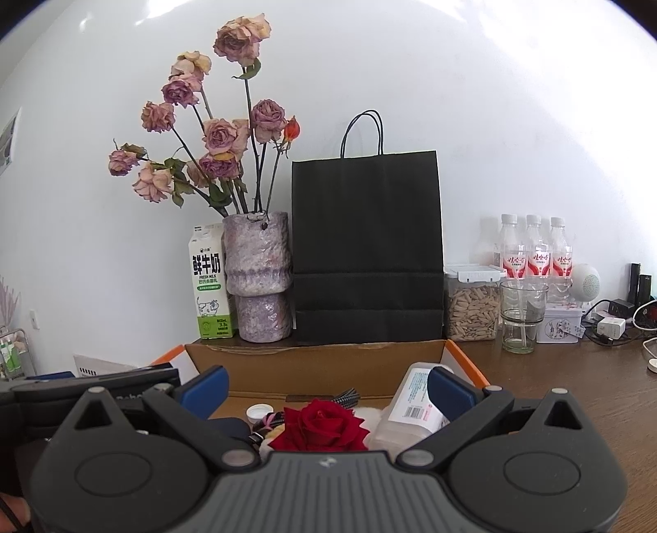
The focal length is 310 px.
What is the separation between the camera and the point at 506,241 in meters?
0.509

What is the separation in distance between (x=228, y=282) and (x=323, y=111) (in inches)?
15.95

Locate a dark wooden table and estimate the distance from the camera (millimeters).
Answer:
(575, 381), 306 millimeters

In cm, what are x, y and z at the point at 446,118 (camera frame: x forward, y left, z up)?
(51.9, -24.1, 36.6)

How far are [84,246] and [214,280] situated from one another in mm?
619

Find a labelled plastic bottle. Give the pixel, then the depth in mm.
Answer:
(410,410), 196 mm

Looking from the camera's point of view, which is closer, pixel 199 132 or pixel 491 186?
pixel 491 186

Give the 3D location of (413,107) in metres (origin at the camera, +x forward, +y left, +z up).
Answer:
(0.527, -0.174, 0.388)

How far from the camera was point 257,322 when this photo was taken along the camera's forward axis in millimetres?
565

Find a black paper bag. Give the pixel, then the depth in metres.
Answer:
(367, 250), 0.503 metres

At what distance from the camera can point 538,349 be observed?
42.7cm

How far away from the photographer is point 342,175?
0.495 m

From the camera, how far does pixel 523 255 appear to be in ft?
1.647

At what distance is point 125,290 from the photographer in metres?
0.753

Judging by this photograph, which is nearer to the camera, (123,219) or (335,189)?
(335,189)

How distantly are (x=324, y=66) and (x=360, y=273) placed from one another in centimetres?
47.4

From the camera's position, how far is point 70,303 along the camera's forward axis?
829mm

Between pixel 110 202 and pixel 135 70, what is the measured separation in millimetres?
438

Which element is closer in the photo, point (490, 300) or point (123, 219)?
point (490, 300)

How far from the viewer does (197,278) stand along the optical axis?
0.579 metres
